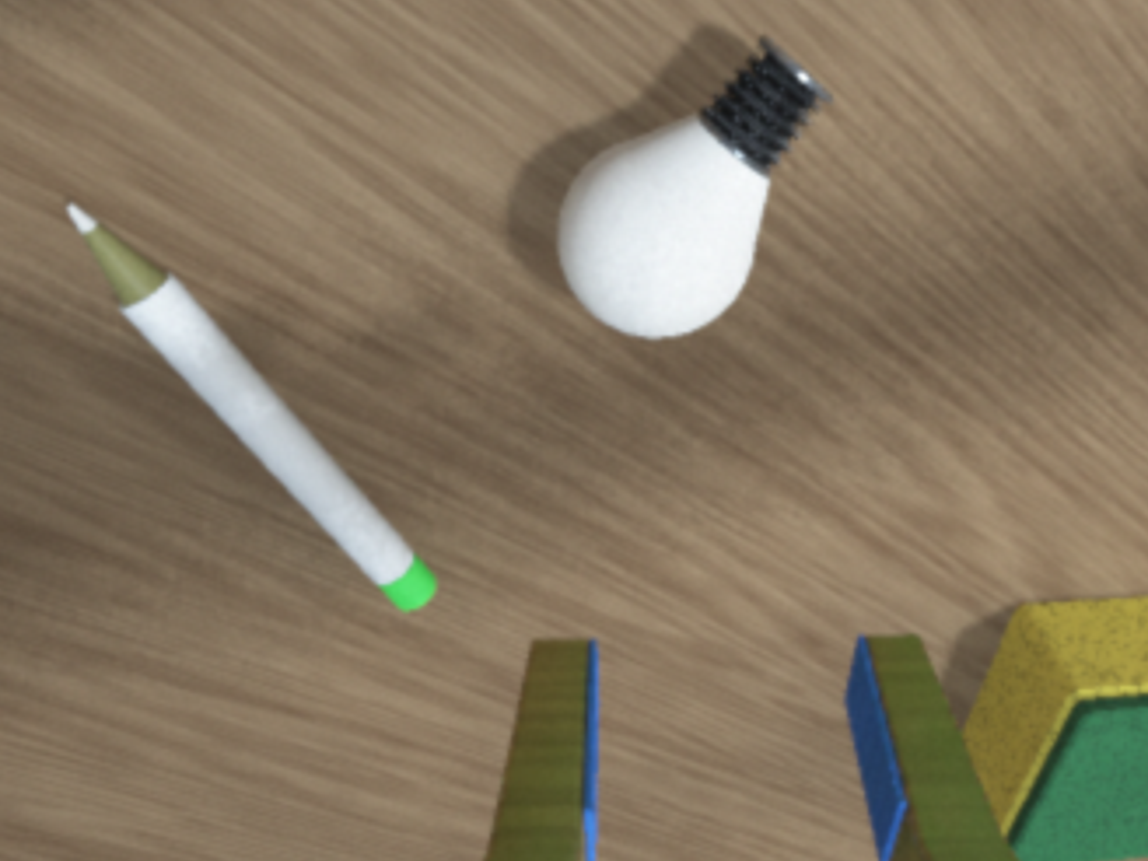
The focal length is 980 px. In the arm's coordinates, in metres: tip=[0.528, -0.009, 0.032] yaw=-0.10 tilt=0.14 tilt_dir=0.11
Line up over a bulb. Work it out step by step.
Bulb: at (684, 204)
Going straight down, the gripper lands at: (624, 304)
Offset right in the image ≈ 0.010 m
Offset up in the image ≈ 0.016 m
Image right, in the arm's axes = (cos(yaw), sin(yaw)) = (cos(-0.10), sin(-0.10)) = (0.995, -0.100)
Image up, in the arm's axes = (-sin(yaw), cos(yaw)) = (0.100, 0.995)
Move = offset right × image right + offset up × image up = 0.010 × (0.995, -0.100) + 0.016 × (0.100, 0.995) = (0.012, 0.015) m
Goal = tip + move = (0.528, -0.009) + (0.012, 0.015) = (0.540, 0.006) m
Length of the move = √(0.012² + 0.015²) = 0.019 m
Lined up already (within 0.02 m)? 0.019 < 0.02, so yes
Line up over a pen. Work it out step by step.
Pen: at (257, 414)
Going straight down, the gripper lands at: (624, 304)
Offset right in the image ≈ -0.069 m
Offset up in the image ≈ -0.032 m
Image right, in the arm's axes = (cos(yaw), sin(yaw)) = (cos(-0.10), sin(-0.10)) = (0.995, -0.100)
Image up, in the arm's axes = (-sin(yaw), cos(yaw)) = (0.100, 0.995)
Move = offset right × image right + offset up × image up = -0.069 × (0.995, -0.100) + (-0.032) × (0.100, 0.995) = (-0.072, -0.025) m
Goal = tip + move = (0.528, -0.009) + (-0.072, -0.025) = (0.456, -0.034) m
Length of the move = √((-0.072)² + (-0.025)²) = 0.076 m
Lined up already (within 0.02 m)? 0.076 ≥ 0.02, so no
